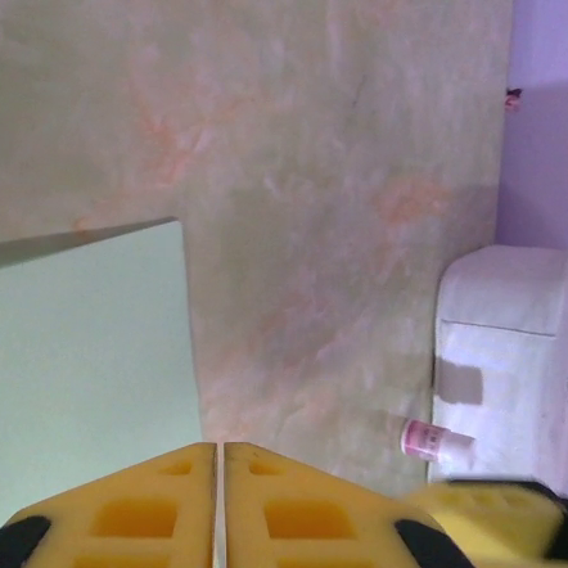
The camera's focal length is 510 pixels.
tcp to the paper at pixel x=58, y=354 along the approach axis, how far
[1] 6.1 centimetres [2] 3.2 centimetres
1
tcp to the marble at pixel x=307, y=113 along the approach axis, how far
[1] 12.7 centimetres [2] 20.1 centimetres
2
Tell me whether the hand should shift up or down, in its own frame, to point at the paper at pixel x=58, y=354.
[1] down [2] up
1
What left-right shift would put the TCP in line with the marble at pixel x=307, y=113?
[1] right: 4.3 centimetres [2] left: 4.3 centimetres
1
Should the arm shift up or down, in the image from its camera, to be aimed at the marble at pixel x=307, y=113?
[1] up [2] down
1
